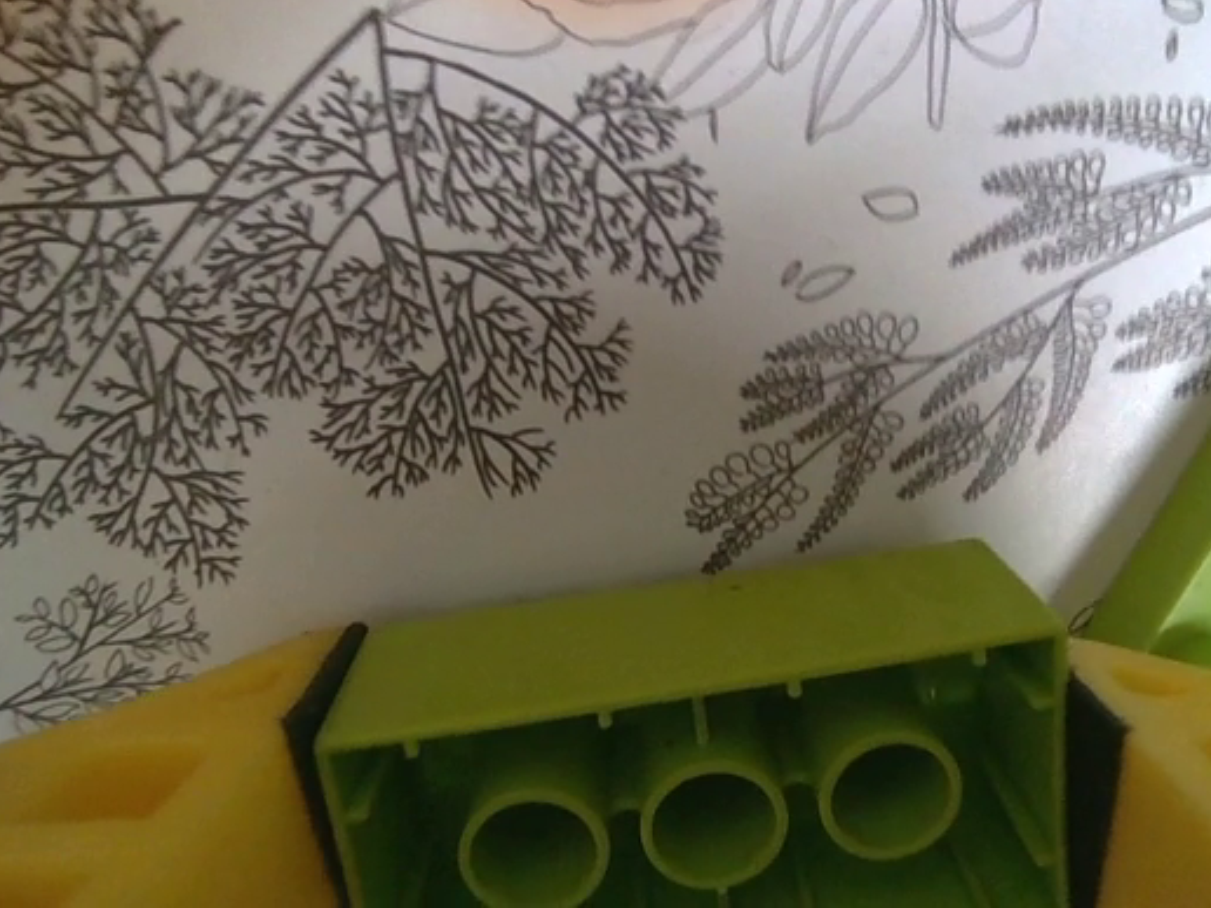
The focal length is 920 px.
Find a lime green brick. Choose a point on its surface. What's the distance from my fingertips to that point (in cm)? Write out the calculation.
Where the fingertips would meet: pixel (706, 680), depth ~ 9.4 cm
Lime green brick: pixel (829, 733), depth ~ 8.1 cm
Ahead = object depth - fingertip depth = 8.1 - 9.4 = -1.3 cm
Right of the fingertips ~ 1.1 cm
Down from the fingertips ~ 0.0 cm
Straight-line distance = sqrt(ahead**2 + right**2 + down**2) = sqrt((-1.3)**2 + 1.1**2 + 0.0**2) = 1.7 cm
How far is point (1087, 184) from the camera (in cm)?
9.3
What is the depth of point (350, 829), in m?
0.075
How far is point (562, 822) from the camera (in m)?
0.085
